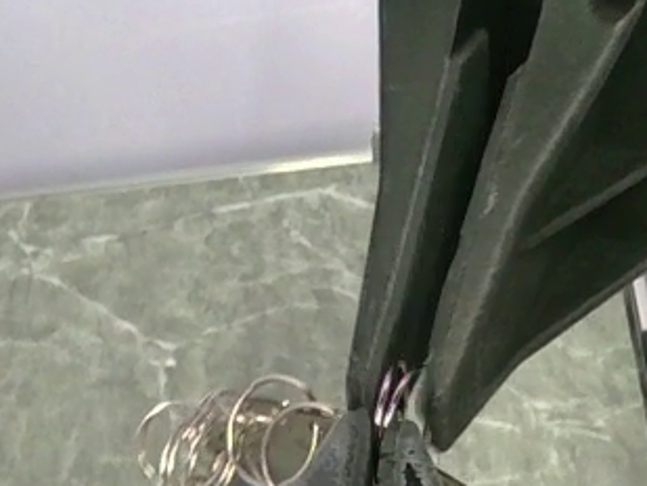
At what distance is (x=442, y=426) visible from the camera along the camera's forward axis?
0.477ft

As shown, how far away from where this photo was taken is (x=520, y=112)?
0.499 ft

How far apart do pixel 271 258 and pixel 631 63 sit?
0.551 metres

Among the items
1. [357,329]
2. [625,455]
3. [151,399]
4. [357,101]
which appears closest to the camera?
[357,329]

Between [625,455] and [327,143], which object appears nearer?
[625,455]

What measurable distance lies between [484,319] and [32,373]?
582 mm

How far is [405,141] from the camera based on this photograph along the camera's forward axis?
15.9 centimetres

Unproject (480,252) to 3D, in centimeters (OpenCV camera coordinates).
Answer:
(2.6, 0.2, 14.7)

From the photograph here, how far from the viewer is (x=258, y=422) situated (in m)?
0.591

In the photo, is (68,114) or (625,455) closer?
(625,455)

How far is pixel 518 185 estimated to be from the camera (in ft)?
0.488

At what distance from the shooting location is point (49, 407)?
2.109ft

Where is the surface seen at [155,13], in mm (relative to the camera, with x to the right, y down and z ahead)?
(-129, -179, 750)

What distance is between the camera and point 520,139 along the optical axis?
0.151 m

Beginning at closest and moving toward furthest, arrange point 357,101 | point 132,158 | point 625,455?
1. point 625,455
2. point 357,101
3. point 132,158

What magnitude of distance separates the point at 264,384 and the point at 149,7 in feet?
1.062

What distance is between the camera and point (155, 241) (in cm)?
74.5

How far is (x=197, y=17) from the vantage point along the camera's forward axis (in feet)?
2.457

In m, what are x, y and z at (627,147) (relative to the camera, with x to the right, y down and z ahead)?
(0.058, -0.018, 0.168)

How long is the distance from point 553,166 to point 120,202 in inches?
26.50

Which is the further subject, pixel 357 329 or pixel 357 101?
pixel 357 101

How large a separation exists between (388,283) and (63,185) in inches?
28.51

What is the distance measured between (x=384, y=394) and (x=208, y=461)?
0.454 m
